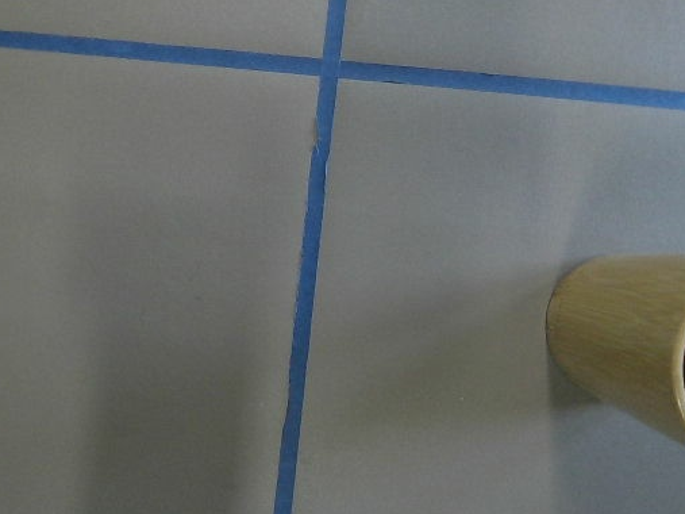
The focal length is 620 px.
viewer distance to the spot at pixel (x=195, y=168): 36 cm
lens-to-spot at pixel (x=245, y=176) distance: 36 cm
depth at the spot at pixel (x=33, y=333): 36 cm
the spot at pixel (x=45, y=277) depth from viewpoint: 36 cm
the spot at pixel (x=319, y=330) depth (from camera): 36 cm
